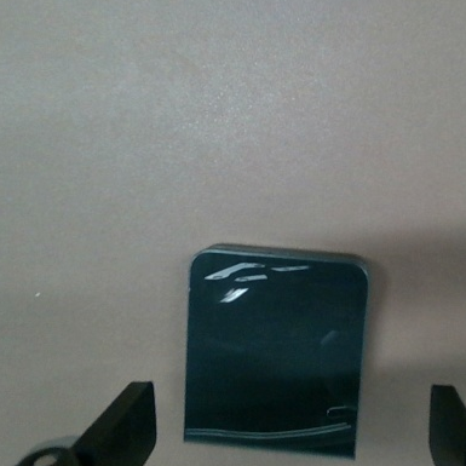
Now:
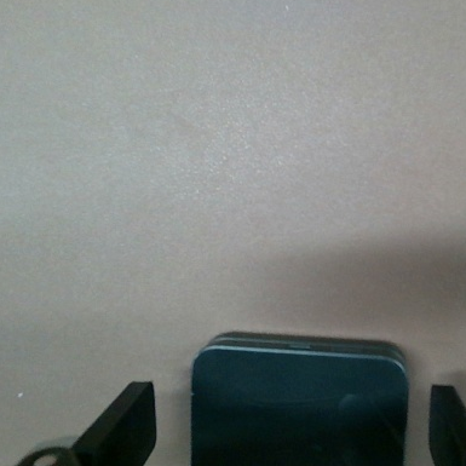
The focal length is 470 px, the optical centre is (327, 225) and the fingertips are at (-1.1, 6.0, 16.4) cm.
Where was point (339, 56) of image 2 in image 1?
[323, 9]
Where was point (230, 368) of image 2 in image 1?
[222, 269]
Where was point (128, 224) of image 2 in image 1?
[135, 148]
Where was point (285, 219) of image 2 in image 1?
[272, 149]
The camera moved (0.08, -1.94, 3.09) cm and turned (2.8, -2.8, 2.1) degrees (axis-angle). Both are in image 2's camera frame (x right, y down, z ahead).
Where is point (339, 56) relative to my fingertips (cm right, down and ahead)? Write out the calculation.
Match in image 1: (323, 9)
Lens distortion: small
Without the rotation = (323, 9) rotated by (-2.8, 2.8, -2.1) degrees = (338, 36)
Parallax in y = 36 - 56 = -20 px
Pixels from centre = 36 - 225 = -189 px
Depth = (focal length · move down - pixels from centre · move ahead) / parallax = (470 · (-1.94) - (-189) · 3.09) / (-20) = (-911.8 - (-584.01)) / (-20) = -327.79 / (-20) = 16.4 cm
Right of the camera = (x - centre x) · depth / focal length = (339 - 327) · 16.4 / 470 = 0.4 cm
Down from the camera = (y - centre y) · depth / focal length = (56 - 225) · 16.4 / 470 = -5.9 cm
Offset = (right, down, depth) - fingertips = (0.4, -5.9, 16.4) - (-1.1, 6.0, 16.4) = (1.5, -11.9, 0.0) cm
Between the fingers? no
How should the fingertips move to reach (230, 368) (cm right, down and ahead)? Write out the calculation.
Match in image 1: (222, 269)
Lens distortion: small
Without the rotation = (222, 269) rotated by (-2.8, 2.8, -2.1) degrees = (247, 295)
Parallax in y = 295 - 368 = -73 px
Pixels from centre = 295 - 225 = 70 px
Depth = (focal length · move down - pixels from centre · move ahead) / parallax = (470 · (-1.94) - 70 · 3.09) / (-73) = (-911.8 - 216.3) / (-73) = -1128.1 / (-73) = 15.5 cm
Right of the camera = (x - centre x) · depth / focal length = (230 - 327) · 15.5 / 470 = -3.2 cm
Down from the camera = (y - centre y) · depth / focal length = (368 - 225) · 15.5 / 470 = 4.7 cm
Offset = (right, down, depth) - fingertips = (-3.2, 4.7, 15.5) - (-1.1, 6.0, 16.4) = (-2.1, -1.3, -0.9) cm
Between the fingers? maybe
